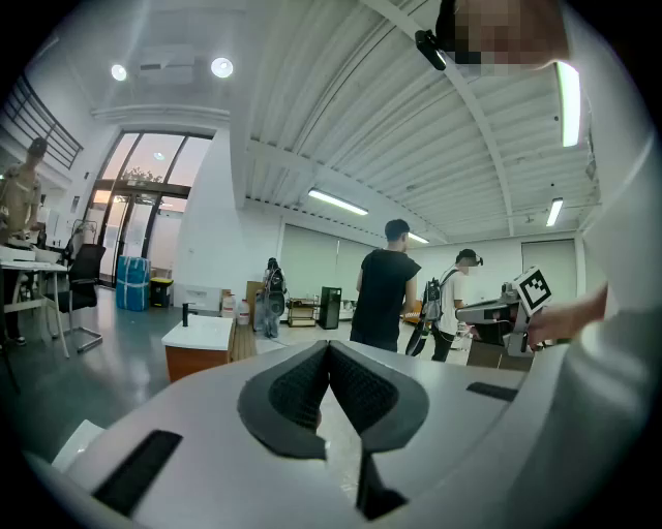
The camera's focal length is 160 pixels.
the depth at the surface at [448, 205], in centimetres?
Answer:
253.9
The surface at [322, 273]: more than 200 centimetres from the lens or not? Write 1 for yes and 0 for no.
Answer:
1
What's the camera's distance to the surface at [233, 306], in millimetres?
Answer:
2719
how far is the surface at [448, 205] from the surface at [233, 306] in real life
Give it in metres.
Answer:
4.696
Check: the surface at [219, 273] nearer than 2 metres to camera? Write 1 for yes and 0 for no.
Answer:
0
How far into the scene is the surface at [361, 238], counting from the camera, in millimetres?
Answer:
4851
